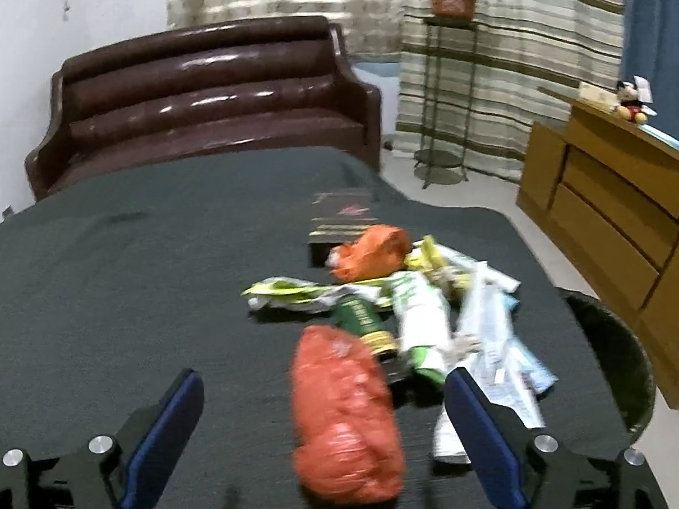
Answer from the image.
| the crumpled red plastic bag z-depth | 118mm |
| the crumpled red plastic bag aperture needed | 39mm |
